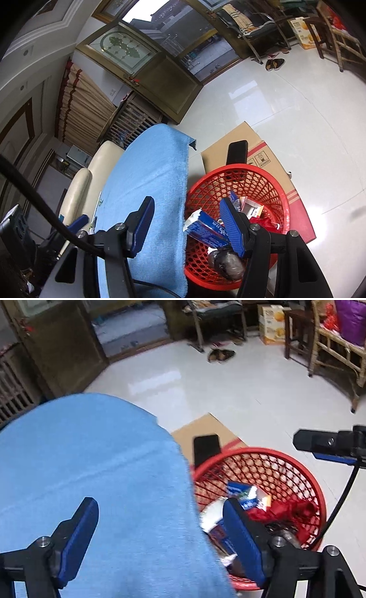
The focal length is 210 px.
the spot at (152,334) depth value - 250 cm.
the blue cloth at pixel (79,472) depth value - 37 cm.
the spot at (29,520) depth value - 30 cm.
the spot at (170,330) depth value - 232 cm.
